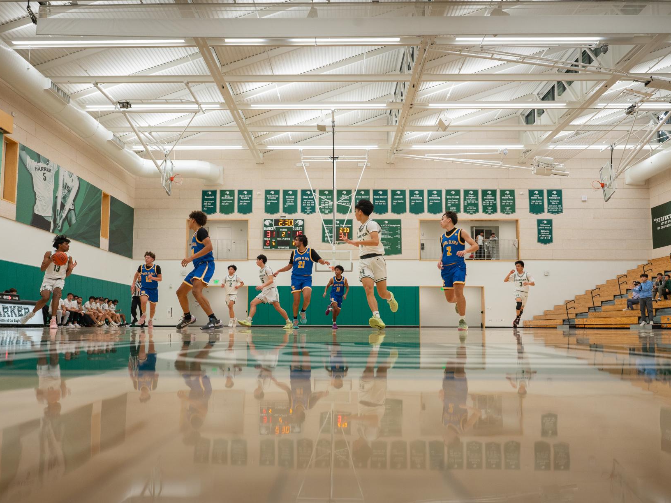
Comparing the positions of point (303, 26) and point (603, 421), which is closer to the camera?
point (603, 421)

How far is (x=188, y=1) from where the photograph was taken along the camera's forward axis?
11380mm

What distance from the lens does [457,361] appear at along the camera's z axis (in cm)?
258

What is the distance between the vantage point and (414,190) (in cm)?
2281

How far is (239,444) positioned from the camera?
2.54 feet

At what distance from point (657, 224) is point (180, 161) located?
20.6m

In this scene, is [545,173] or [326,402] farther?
[545,173]

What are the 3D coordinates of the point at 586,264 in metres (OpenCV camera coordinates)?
(10.83, 0.56, 22.36)

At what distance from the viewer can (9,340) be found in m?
4.34

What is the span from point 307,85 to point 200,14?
5.17 m

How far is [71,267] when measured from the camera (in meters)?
8.73

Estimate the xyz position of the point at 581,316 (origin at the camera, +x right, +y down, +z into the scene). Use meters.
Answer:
(9.71, 2.56, 20.42)

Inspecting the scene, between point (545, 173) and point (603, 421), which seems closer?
point (603, 421)

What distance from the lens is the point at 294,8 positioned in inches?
476

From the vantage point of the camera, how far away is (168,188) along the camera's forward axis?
19.3 m

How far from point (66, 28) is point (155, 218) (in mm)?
12749

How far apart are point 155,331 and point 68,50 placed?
9.58m

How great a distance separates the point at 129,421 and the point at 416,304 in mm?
21233

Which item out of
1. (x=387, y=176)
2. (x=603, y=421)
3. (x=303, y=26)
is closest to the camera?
(x=603, y=421)

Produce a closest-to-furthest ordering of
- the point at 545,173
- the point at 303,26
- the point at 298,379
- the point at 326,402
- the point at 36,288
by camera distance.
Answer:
the point at 326,402
the point at 298,379
the point at 303,26
the point at 36,288
the point at 545,173

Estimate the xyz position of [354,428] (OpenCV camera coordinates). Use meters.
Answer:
(0.03, 0.31, 0.90)

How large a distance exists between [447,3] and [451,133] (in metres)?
11.8

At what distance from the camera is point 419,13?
40.3 ft
